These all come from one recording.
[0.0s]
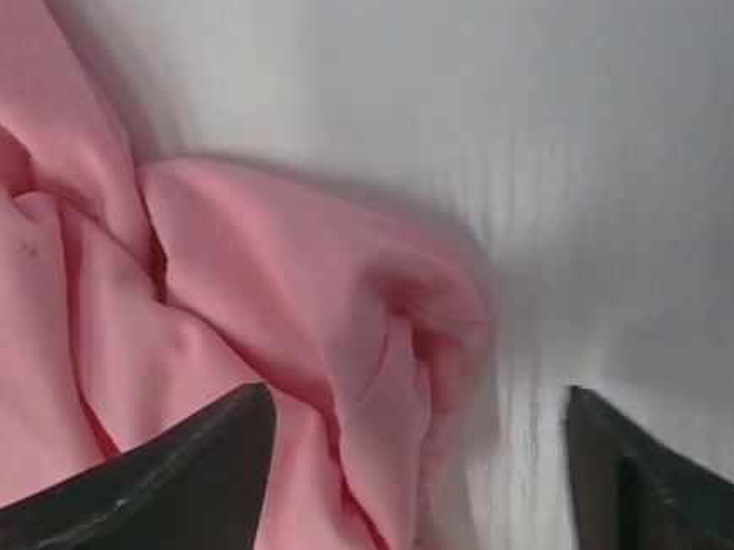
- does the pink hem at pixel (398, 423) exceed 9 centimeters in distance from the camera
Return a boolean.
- True
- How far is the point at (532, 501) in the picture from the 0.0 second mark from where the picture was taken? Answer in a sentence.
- The point at (532, 501) in the picture from the 0.0 second mark appears at a camera distance of 17.0 centimeters.
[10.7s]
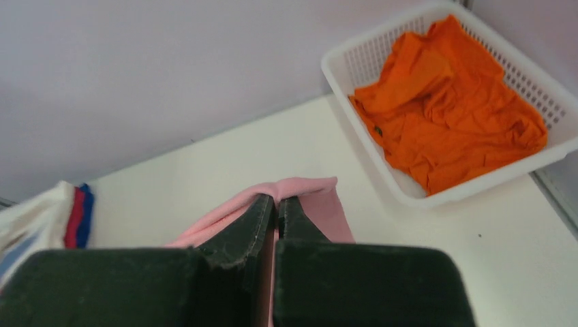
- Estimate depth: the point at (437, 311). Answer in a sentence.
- The distance between the lens and the point at (437, 311) is 3.0 centimeters.
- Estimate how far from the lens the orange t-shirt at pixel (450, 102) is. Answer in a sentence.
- The distance from the camera to the orange t-shirt at pixel (450, 102) is 50.7 centimeters.
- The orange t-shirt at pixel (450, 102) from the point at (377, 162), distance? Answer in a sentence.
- The real-world distance between the orange t-shirt at pixel (450, 102) and the point at (377, 162) is approximately 20.5 centimeters.
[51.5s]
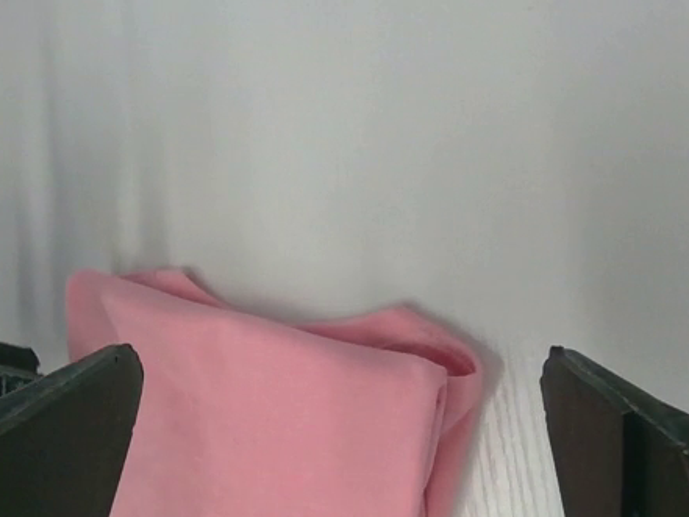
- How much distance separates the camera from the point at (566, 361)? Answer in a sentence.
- The distance between the lens and the point at (566, 361) is 12.8 centimeters.
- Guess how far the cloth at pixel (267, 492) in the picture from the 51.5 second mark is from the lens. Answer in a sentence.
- The photo places the cloth at pixel (267, 492) in the picture from the 51.5 second mark at a depth of 32.1 centimeters.
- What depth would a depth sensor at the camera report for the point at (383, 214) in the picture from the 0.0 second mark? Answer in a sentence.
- The distance between the camera and the point at (383, 214) in the picture from the 0.0 second mark comes out to 16.7 centimeters.
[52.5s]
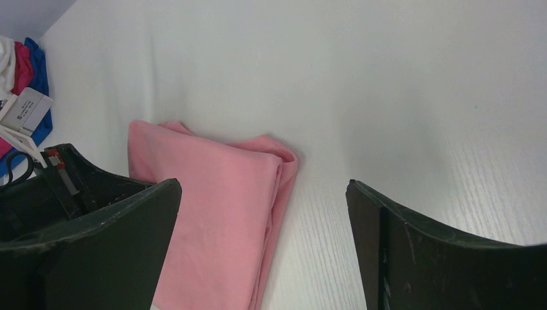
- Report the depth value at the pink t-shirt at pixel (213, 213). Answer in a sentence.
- The z-distance from the camera to the pink t-shirt at pixel (213, 213) is 30.5 centimeters.
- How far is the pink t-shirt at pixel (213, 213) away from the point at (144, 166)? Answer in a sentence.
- The straight-line distance between the pink t-shirt at pixel (213, 213) and the point at (144, 166) is 12.5 centimeters.
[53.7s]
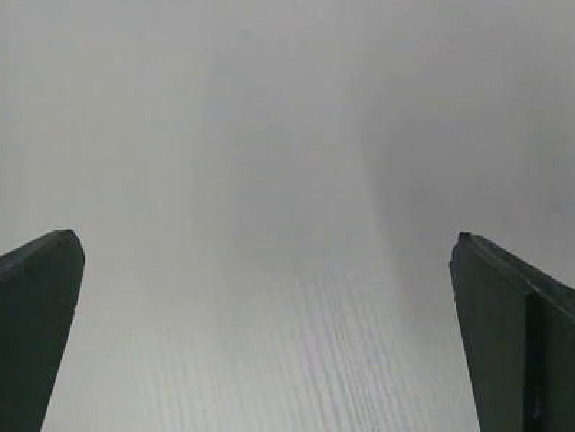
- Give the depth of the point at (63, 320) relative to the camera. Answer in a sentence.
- The camera depth at the point at (63, 320) is 14.1 centimeters.
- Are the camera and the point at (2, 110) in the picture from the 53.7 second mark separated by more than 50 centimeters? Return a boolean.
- False
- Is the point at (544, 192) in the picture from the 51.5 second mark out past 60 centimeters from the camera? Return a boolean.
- False
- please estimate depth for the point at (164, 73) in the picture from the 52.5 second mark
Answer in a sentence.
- The point at (164, 73) in the picture from the 52.5 second mark sits 38.7 centimeters from the camera.
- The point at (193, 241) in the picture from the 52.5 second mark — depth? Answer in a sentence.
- The z-distance from the camera to the point at (193, 241) in the picture from the 52.5 second mark is 31.7 centimeters.
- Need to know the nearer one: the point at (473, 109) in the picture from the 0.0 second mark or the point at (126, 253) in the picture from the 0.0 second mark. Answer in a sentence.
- The point at (473, 109) in the picture from the 0.0 second mark and the point at (126, 253) in the picture from the 0.0 second mark differ in depth, and the closer of them is the point at (473, 109) in the picture from the 0.0 second mark.
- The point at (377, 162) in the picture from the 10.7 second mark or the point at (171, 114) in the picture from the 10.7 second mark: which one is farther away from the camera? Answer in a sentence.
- Comparing the point at (377, 162) in the picture from the 10.7 second mark with the point at (171, 114) in the picture from the 10.7 second mark, the object at greater depth is the point at (171, 114) in the picture from the 10.7 second mark.
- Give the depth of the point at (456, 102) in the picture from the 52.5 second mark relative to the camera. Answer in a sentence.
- The camera depth at the point at (456, 102) in the picture from the 52.5 second mark is 21.1 centimeters.
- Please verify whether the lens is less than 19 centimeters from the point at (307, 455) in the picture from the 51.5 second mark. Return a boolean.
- False
